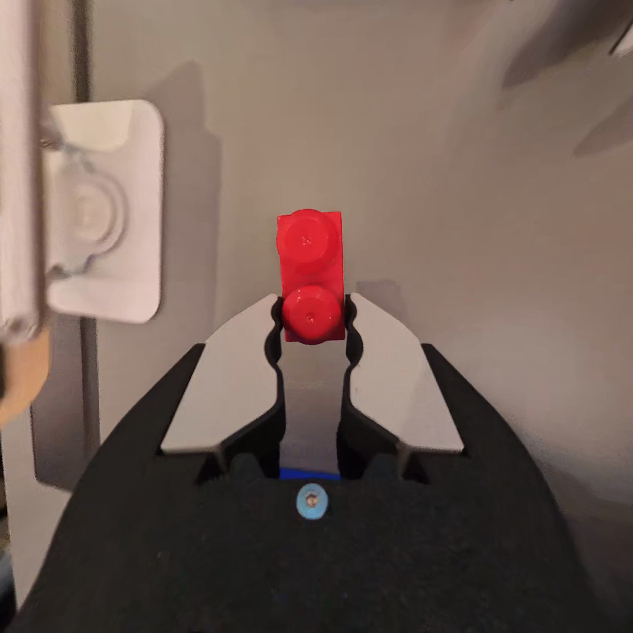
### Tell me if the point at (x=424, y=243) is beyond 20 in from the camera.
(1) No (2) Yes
1

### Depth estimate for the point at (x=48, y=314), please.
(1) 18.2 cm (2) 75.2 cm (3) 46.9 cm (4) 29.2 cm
1

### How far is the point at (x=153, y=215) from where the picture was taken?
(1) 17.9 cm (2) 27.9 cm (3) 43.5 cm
2

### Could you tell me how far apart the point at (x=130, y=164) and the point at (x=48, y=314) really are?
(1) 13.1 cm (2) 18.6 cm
2

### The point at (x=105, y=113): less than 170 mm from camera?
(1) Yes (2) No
2

